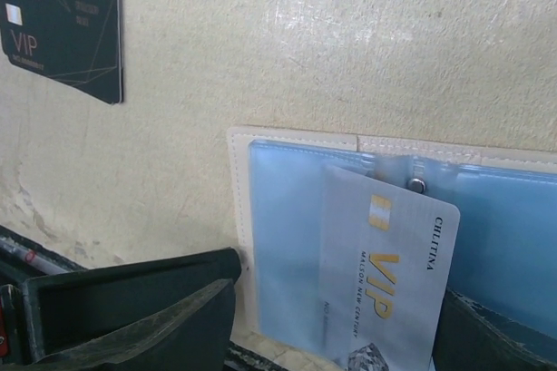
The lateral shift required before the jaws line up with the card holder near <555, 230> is 75 mm to the right.
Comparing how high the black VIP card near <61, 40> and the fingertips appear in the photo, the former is higher.
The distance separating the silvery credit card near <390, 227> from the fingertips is 37 mm.
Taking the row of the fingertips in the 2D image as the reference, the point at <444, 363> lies below it.
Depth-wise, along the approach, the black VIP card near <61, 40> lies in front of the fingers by 115 mm.
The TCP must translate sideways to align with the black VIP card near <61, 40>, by 132 mm to the left.
